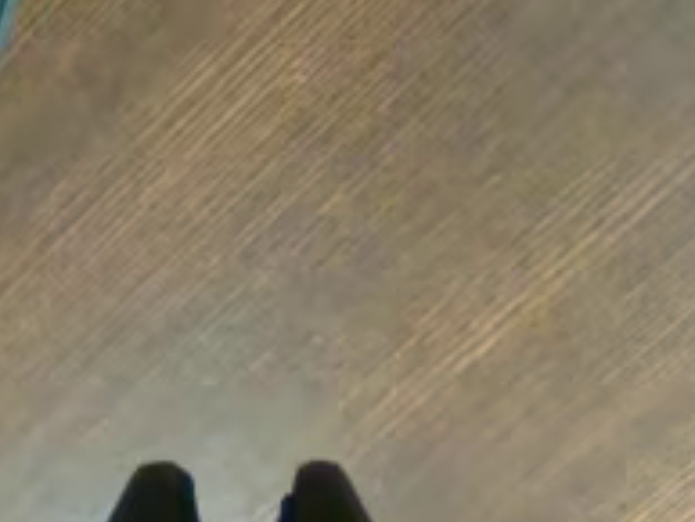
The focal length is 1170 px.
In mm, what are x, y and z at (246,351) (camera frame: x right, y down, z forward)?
(-28, 24, 330)

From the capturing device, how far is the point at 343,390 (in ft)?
1.088

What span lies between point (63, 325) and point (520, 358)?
0.417ft

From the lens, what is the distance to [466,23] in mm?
298

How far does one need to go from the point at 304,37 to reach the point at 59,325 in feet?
0.353

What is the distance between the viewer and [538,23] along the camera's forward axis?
297mm

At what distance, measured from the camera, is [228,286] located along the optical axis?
32.4 cm

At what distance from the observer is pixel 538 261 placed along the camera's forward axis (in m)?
0.317

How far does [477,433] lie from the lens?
33.3 cm

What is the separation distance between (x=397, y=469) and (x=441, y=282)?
0.185ft

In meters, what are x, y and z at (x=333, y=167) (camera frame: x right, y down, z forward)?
(-0.004, -0.025, 0.312)

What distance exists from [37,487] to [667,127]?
20.4cm

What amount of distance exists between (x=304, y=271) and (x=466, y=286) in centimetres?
4.4

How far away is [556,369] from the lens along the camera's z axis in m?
0.326

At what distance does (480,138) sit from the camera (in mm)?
307

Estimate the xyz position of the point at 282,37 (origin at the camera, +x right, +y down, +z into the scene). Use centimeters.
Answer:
(-1.7, -5.8, 30.2)

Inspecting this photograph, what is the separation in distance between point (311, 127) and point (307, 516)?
0.750ft

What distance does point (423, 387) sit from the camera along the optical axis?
0.330m
